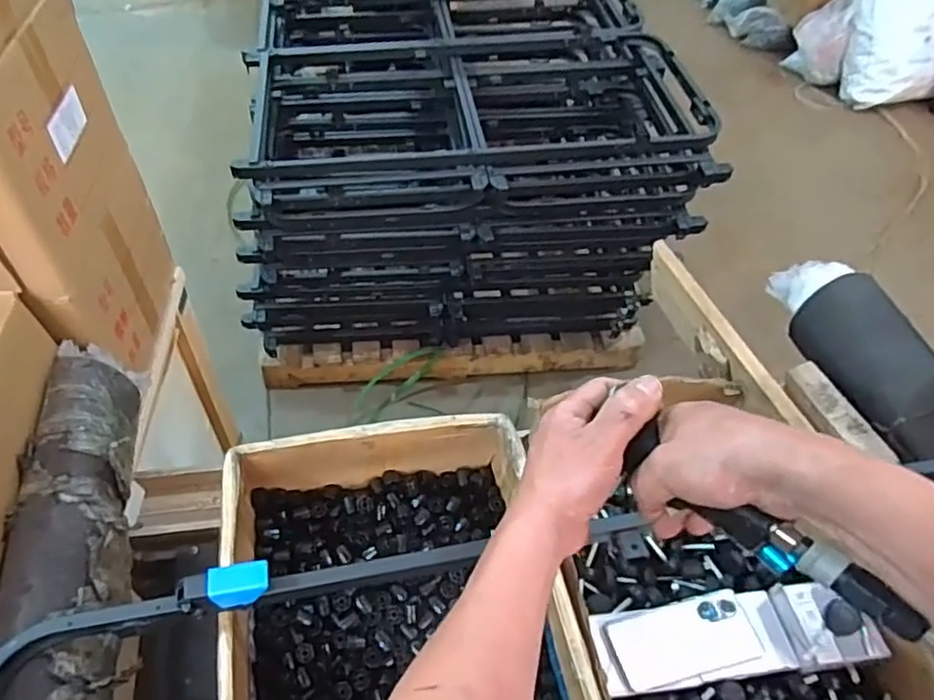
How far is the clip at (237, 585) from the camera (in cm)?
58.1
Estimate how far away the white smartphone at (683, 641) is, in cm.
70.5
